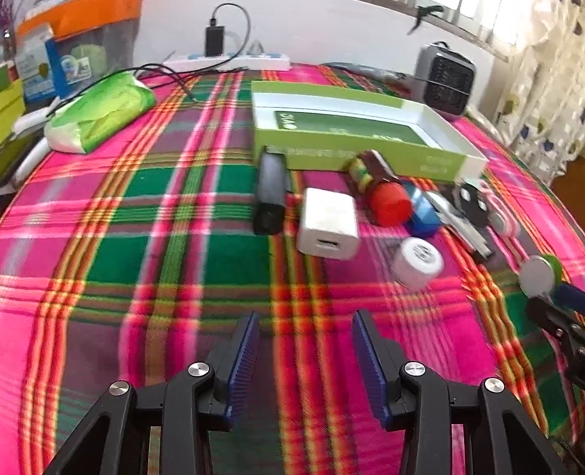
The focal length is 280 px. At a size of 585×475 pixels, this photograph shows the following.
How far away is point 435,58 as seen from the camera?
1.103 feet

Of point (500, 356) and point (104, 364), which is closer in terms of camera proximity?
point (104, 364)

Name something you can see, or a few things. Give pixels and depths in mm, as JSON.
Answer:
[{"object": "red cap", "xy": [379, 191], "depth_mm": 173}, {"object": "black rectangular case", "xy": [269, 192], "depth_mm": 155}, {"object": "white cube-shaped USB charger", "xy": [328, 224], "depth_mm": 150}]

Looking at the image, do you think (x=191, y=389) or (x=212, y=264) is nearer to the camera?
(x=191, y=389)

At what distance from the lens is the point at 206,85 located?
366 millimetres

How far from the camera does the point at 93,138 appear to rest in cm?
21.4

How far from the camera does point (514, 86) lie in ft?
1.50

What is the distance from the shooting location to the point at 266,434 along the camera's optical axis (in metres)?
0.09

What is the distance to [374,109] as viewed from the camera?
32.5cm

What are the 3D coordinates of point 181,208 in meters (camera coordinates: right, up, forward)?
(-0.075, 0.020, 0.175)

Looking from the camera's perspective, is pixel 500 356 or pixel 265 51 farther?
pixel 265 51

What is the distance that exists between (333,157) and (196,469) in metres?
0.21

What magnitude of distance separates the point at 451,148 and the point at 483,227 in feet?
0.46

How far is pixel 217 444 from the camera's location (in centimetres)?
8.5

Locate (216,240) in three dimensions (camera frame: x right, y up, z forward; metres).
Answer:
(-0.045, -0.002, 0.159)

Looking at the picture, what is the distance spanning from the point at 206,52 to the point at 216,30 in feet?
0.17

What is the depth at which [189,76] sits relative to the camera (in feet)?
1.35

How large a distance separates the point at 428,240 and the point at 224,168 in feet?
0.54
